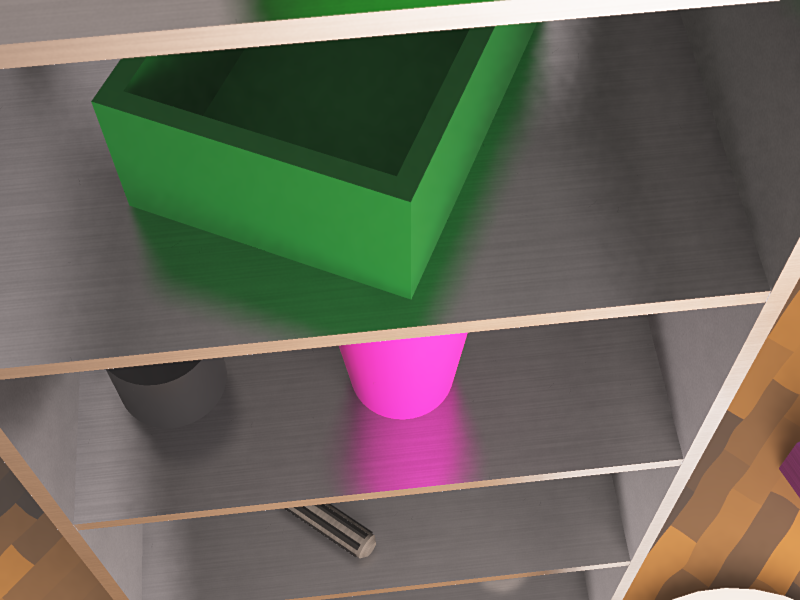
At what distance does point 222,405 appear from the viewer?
0.531m

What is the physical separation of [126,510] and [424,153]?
0.805 feet

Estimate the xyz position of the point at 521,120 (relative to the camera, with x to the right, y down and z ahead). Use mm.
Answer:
(46, -68, 429)

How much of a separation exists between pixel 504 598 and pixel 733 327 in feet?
1.319

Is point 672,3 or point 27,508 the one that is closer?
point 672,3

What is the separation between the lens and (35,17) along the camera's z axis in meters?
0.257

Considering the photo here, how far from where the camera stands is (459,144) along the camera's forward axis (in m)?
0.383

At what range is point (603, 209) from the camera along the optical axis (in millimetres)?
407

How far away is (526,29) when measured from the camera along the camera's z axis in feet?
1.432

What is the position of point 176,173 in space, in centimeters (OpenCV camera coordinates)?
(-7.5, -4.2, 37.9)

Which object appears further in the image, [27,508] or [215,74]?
[27,508]

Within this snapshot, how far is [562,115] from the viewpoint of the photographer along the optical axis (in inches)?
16.93

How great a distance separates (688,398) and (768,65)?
17.5 centimetres

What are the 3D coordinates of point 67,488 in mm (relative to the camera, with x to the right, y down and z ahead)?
(-146, 83, 498)

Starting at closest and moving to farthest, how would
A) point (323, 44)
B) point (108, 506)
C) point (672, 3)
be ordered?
point (672, 3), point (323, 44), point (108, 506)

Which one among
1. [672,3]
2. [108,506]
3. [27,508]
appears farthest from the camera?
[27,508]

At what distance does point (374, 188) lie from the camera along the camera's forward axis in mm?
343

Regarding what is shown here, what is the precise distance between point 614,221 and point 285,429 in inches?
7.77

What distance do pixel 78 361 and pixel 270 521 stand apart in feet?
0.979

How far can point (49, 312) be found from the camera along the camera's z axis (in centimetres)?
38.8

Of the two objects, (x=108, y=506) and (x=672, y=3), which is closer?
(x=672, y=3)

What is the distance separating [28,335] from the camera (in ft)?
1.257

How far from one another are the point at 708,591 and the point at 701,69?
0.441 meters
